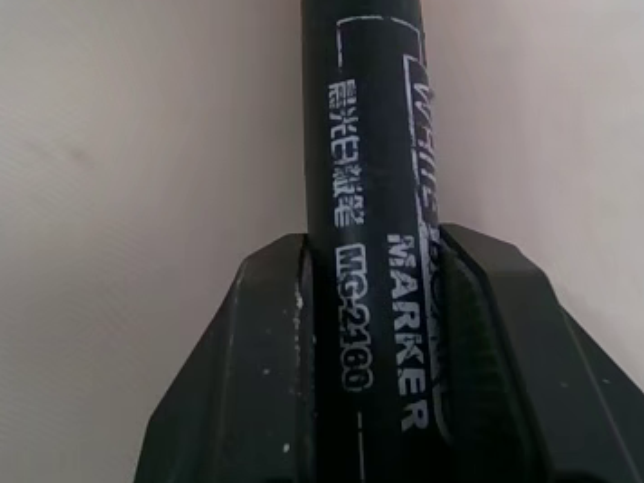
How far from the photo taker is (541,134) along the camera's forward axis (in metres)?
0.11

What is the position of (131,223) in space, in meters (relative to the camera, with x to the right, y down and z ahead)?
(-0.029, -0.003, 0.107)

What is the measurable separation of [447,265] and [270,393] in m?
0.03

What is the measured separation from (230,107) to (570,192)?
2.16 inches

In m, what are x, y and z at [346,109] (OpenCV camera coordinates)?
(0.003, -0.017, 0.089)

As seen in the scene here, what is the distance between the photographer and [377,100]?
0.09 metres

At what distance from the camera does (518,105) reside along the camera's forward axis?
0.376 ft

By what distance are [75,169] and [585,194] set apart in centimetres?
7.9

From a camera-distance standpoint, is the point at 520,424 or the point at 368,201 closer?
the point at 520,424

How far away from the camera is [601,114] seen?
0.12 metres

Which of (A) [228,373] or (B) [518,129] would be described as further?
(B) [518,129]

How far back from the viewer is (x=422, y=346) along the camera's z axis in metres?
0.08

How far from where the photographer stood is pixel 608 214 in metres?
0.11

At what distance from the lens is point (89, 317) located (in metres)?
0.10

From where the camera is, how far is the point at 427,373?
7.9 cm

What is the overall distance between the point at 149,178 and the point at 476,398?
0.06m

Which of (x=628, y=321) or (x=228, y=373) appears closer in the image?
(x=228, y=373)

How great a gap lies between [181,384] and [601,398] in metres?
0.04

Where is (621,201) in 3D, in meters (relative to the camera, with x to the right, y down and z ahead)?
(0.047, -0.006, 0.112)

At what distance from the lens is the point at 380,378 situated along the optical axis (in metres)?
0.08
